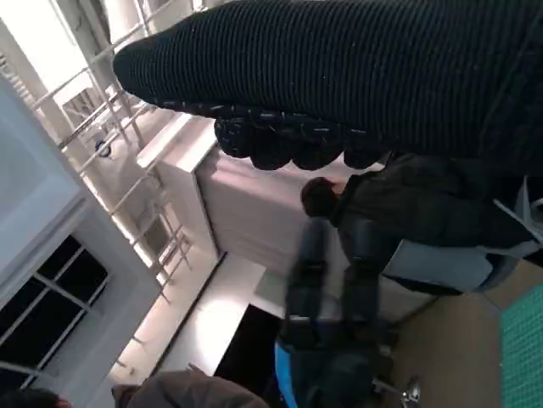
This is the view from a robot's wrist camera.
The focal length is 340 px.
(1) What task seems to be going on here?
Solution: No clear task can be made out
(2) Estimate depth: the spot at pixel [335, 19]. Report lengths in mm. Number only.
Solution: 57
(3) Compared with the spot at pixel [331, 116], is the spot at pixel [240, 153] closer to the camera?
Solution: Nope.
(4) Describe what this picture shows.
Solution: A tilted indoor view shows a black ribbed object close to the camera, people in dark clothes, white furniture and a metal wire rack.
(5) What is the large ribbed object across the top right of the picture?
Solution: It looks like a black robot finger or gripper part with a ribbed surface.
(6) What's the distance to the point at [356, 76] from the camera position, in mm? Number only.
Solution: 57
